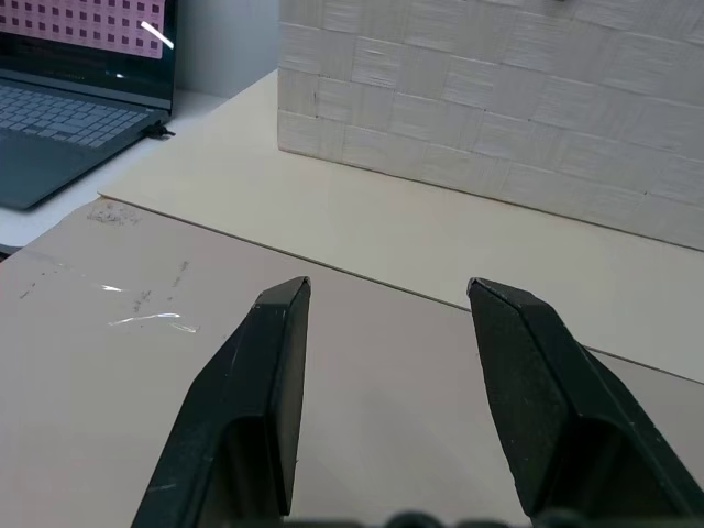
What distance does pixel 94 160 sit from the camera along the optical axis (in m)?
0.463

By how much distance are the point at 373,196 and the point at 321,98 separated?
3.27 inches

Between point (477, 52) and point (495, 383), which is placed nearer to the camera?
point (495, 383)

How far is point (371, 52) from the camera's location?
0.970 feet

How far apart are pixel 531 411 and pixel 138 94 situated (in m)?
0.654

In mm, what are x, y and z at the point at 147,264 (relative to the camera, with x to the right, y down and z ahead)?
(-116, 0, 246)

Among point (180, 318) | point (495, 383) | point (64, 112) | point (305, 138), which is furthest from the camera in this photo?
point (64, 112)

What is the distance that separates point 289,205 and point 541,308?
0.818ft

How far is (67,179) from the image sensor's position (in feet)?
1.407

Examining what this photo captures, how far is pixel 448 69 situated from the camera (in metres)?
0.290

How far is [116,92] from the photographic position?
0.587m

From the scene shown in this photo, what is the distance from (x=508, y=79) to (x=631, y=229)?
5.85 inches

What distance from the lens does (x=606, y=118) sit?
0.926ft

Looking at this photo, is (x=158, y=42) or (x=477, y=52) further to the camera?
(x=158, y=42)

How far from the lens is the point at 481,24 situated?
10.54 inches

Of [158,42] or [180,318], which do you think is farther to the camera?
[158,42]

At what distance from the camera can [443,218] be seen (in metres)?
0.317

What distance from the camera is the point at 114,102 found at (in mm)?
578

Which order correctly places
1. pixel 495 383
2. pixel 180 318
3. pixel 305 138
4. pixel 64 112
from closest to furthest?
pixel 495 383 → pixel 180 318 → pixel 305 138 → pixel 64 112

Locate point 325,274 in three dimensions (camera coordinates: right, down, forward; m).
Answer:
(-0.016, 0.005, 0.254)

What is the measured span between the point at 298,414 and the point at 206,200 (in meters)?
0.246

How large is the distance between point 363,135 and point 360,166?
0.027m

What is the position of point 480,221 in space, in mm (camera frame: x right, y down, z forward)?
(93, -32, 319)
